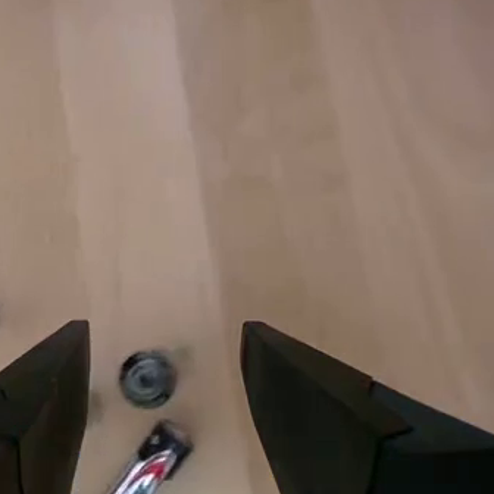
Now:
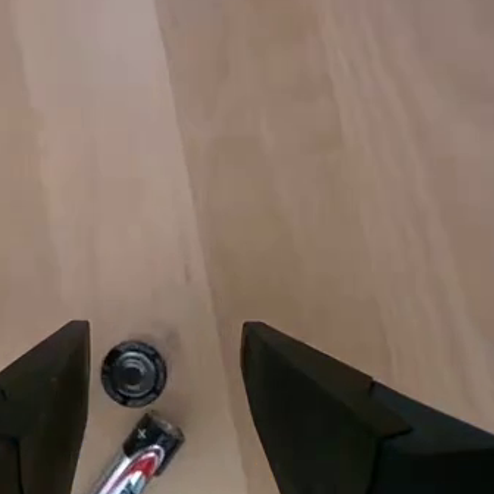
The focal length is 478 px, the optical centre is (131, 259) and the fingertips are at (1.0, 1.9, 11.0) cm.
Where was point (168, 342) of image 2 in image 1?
[180, 353]
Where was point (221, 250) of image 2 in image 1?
[231, 272]
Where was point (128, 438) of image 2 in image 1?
[142, 444]
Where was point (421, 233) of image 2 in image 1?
[417, 262]
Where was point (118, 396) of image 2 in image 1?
[131, 399]
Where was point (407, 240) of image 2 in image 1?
[404, 268]
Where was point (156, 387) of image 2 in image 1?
[166, 391]
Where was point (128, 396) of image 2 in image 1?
[141, 399]
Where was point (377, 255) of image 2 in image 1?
[375, 280]
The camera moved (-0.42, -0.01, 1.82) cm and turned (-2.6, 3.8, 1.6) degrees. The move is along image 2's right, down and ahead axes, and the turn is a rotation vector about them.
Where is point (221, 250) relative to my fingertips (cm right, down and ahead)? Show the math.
Match in image 1: (231, 272)
Lens distortion: small
With the camera's turn undone = (231, 272) rotated by (2.6, -3.8, -1.6) degrees = (198, 248)
Disparity in x = 198 - 221 = -23 px
Pixels from centre = 198 - 131 = 67 px
Depth = (focal length * move right - pixels from centre * move ahead) / disparity = (478 * (-0.42) - 67 * 1.82) / (-23) = (-200.76 - 121.94) / (-23) = -322.7 / (-23) = 14.0 cm
Right of the camera = (x - centre x) * depth / focal length = (221 - 131) * 14.0 / 478 = 2.6 cm
Down from the camera = (y - centre y) * depth / focal length = (250 - 259) * 14.0 / 478 = -0.3 cm
Offset = (right, down, depth) - fingertips = (2.6, -0.3, 14.0) - (1.0, 1.9, 11.0) = (1.6, -2.2, 3.0) cm
Between the fingers? no
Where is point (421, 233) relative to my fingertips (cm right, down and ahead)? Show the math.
Match in image 1: (417, 262)
Lens distortion: small
With the camera's turn undone = (417, 262) rotated by (2.6, -3.8, -1.6) degrees = (375, 233)
Disparity in x = 375 - 421 = -46 px
Pixels from centre = 375 - 131 = 244 px
Depth = (focal length * move right - pixels from centre * move ahead) / disparity = (478 * (-0.42) - 244 * 1.82) / (-46) = (-200.76 - 444.08) / (-46) = -644.84 / (-46) = 14.0 cm
Right of the camera = (x - centre x) * depth / focal length = (421 - 131) * 14.0 / 478 = 8.5 cm
Down from the camera = (y - centre y) * depth / focal length = (233 - 259) * 14.0 / 478 = -0.8 cm
Offset = (right, down, depth) - fingertips = (8.5, -0.8, 14.0) - (1.0, 1.9, 11.0) = (7.5, -2.7, 3.0) cm
Between the fingers? no
